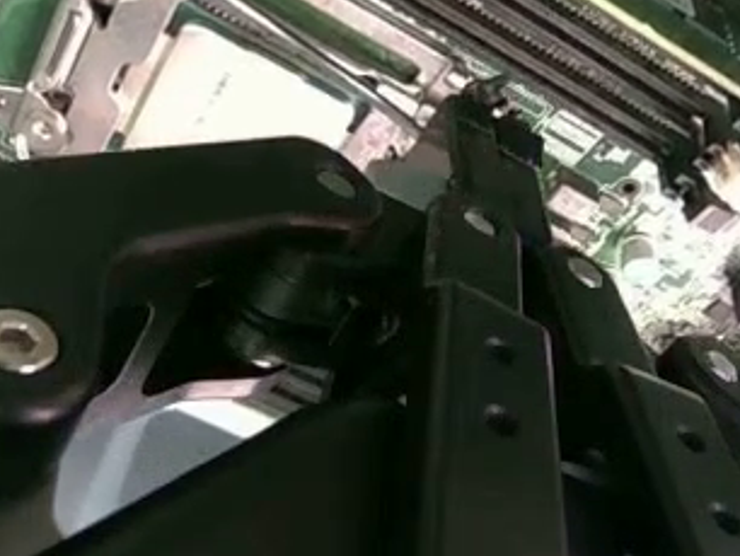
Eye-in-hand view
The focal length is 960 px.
Estimate depth: the spot at column 613, row 35. (in metres) Just the number.
0.179

How much distance separates the camera from the spot at column 405, row 491 (metres)? Just the number.
0.078

Please report the distance between the lens and the spot at column 73, row 291. (in metres) Just the number.
0.081

Can you tell how far the spot at column 726, row 61 is from the camera (metres)? Just the number.
0.150

Depth of the spot at column 182, row 351 from the viewer (metres)? Just the number.
0.108

How much distance lies between the spot at column 8, row 32 and the spot at column 73, row 291, point to point (metres)? Just the number.
0.138

